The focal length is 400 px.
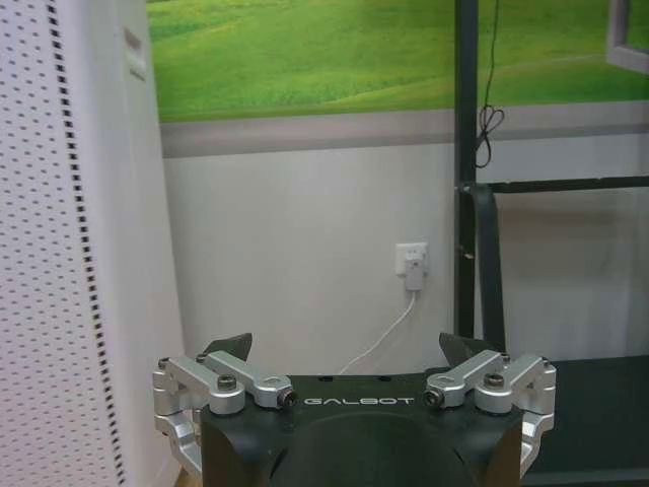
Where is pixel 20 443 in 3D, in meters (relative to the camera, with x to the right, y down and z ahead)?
(-0.449, 0.285, 0.586)

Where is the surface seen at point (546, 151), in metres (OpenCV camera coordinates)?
(0.581, -0.260, 1.045)

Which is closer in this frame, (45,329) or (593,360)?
(45,329)

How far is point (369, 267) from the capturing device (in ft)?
3.526

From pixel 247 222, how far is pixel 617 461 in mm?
923

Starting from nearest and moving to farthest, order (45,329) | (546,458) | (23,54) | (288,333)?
(23,54)
(45,329)
(546,458)
(288,333)

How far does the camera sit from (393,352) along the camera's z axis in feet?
3.673

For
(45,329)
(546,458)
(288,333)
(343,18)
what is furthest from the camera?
(288,333)

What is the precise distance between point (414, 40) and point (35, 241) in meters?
0.911

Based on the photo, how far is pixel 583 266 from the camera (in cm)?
110.4

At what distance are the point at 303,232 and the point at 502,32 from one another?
27.85 inches

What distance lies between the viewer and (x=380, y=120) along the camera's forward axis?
1010mm

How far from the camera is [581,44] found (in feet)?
3.283

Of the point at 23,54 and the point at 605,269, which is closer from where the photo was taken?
the point at 23,54

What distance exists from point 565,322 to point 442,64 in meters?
0.788

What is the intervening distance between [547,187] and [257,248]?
682 millimetres

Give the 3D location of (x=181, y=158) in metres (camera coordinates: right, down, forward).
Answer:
(-0.365, -0.231, 1.002)

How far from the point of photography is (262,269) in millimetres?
1063

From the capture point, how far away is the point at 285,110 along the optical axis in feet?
3.264

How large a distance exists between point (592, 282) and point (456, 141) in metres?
0.596

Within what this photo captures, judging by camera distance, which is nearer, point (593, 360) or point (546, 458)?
point (546, 458)

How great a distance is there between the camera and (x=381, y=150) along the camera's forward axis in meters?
1.023

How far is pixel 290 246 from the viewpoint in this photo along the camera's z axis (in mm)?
1056
